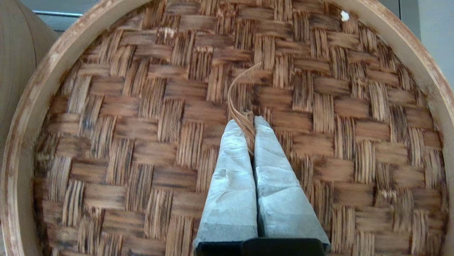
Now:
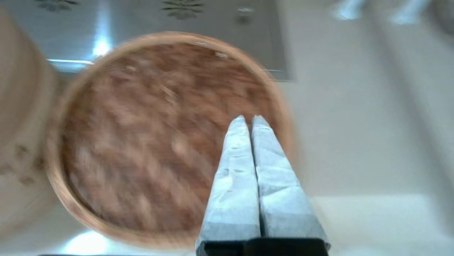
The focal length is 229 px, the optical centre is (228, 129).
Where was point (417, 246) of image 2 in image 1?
out of view
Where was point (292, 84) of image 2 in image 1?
hidden
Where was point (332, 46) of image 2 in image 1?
out of view
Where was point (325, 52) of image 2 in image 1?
out of view
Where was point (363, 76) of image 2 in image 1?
out of view
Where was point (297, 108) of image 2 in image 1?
hidden
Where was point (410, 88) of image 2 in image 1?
out of view
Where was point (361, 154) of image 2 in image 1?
out of view
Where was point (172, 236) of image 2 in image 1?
out of view
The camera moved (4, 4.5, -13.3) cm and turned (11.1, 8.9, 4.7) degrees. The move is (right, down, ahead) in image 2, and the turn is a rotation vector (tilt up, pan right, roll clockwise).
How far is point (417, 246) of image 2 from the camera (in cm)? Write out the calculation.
In image 1: out of view, so can't triangulate
Estimated depth ~ 33.3 cm
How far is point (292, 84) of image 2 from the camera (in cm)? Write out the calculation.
In image 1: hidden, so can't triangulate
Estimated depth ~ 45.1 cm
